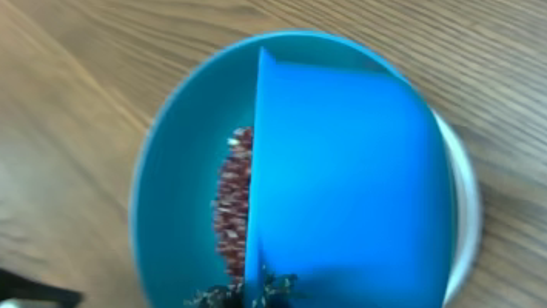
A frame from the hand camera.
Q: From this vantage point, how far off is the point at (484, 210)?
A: 28.3 cm
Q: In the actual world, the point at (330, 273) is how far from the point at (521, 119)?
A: 22.0 cm
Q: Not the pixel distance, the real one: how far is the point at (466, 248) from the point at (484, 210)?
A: 3.2 cm
